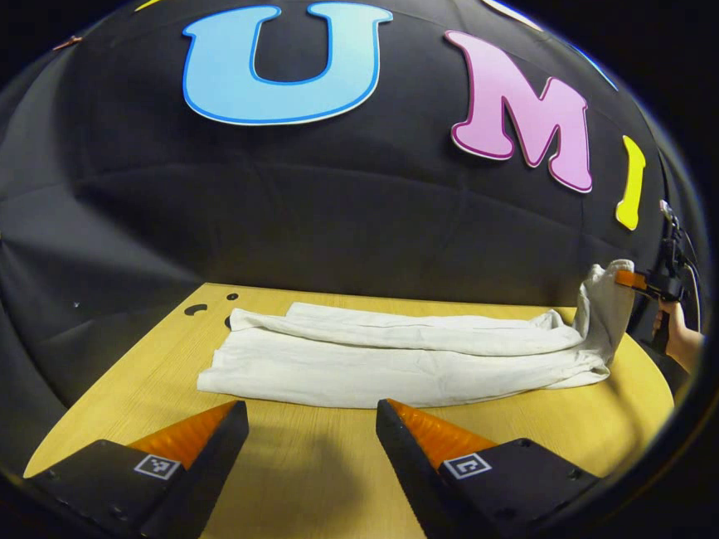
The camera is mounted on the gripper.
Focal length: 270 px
Prompt: Which is more close to camera, the spot at (127, 204) or the spot at (294, 446)?
(A) the spot at (294, 446) (B) the spot at (127, 204)
Response: A

Prompt: Is distance camera to the spot at (501, 387) smaller than 18cm?
(A) No (B) Yes
Response: A

Prompt: From where this photo was taken, how far away is the spot at (278, 314)?
(A) 43.5cm (B) 161.5cm (C) 22.6cm (D) 83.8cm
Response: A

Prompt: Give me the depth of the spot at (255, 144).
(A) 7.6cm (B) 31.4cm (C) 15.4cm
Response: B

Prompt: Using depth, how far is the spot at (331, 240) from the spot at (501, 387)?
(A) 8.0cm (B) 79.3cm (C) 37.0cm (D) 17.2cm
Response: C

Prompt: am i right that the spot at (331, 240) is further from camera than the spot at (181, 429)
(A) No (B) Yes
Response: B

